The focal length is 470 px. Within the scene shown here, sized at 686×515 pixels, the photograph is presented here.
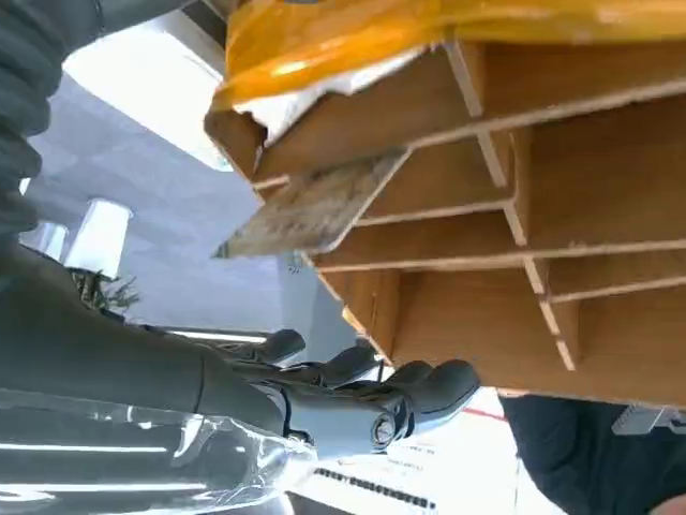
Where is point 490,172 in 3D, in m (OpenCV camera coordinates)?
(0.048, -0.028, 0.151)

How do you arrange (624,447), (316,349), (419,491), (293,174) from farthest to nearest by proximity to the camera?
1. (419,491)
2. (316,349)
3. (624,447)
4. (293,174)

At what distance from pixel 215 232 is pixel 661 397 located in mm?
2921

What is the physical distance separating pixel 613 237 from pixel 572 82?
0.053 meters

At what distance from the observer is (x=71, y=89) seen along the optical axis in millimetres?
1665

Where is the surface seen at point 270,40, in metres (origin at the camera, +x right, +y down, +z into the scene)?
(-0.026, -0.077, 0.164)

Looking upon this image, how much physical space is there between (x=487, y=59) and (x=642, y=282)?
88 millimetres

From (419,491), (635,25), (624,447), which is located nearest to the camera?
(635,25)

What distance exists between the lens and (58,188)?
8.410ft

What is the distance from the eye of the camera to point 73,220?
3042mm

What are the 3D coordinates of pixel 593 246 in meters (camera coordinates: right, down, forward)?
(0.080, -0.004, 0.147)

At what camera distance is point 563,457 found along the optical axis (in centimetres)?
76.0

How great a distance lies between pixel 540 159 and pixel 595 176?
20 mm

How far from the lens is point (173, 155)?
6.766 feet

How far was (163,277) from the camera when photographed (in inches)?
150.65

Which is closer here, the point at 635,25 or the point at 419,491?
the point at 635,25

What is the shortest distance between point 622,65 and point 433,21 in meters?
0.047

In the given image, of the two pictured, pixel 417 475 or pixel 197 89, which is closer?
pixel 197 89

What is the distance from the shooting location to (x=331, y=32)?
142mm

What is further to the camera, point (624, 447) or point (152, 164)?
point (152, 164)

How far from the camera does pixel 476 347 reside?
236mm

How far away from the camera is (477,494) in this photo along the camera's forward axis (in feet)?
14.267

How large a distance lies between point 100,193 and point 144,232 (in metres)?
0.566
